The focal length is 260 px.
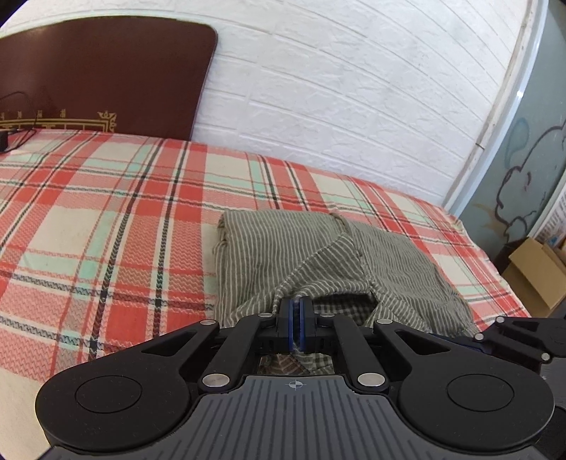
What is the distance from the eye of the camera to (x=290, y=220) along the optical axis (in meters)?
0.269

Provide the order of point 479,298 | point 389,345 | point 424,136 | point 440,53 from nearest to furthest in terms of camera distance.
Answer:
1. point 389,345
2. point 479,298
3. point 440,53
4. point 424,136

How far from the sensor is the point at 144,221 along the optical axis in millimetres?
268

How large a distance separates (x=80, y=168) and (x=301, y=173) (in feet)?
1.312

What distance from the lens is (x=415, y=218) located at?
0.555 metres

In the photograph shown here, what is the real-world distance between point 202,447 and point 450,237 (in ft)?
2.134

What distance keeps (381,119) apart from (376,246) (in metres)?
0.432

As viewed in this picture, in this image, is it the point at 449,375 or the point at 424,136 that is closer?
the point at 449,375

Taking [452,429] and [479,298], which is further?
[479,298]

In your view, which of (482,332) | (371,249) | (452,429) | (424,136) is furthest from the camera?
(424,136)

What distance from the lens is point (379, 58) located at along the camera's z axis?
47.2 centimetres

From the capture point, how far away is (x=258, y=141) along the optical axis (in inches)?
21.57

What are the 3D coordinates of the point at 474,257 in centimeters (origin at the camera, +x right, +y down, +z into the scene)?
(43.2, 4.2, 52.3)

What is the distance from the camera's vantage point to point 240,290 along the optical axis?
0.190 m

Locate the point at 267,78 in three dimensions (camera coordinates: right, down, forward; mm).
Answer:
(-52, -327, 463)

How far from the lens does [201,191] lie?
13.91 inches

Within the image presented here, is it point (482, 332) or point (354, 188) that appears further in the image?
point (354, 188)

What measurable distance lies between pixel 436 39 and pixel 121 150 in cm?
74.5

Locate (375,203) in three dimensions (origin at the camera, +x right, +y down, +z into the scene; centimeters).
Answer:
(16.8, -7.5, 52.2)

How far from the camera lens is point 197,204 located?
0.330 m

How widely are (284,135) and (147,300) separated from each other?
0.468 m

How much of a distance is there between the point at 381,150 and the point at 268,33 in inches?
15.73

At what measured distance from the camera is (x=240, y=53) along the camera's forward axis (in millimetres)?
416
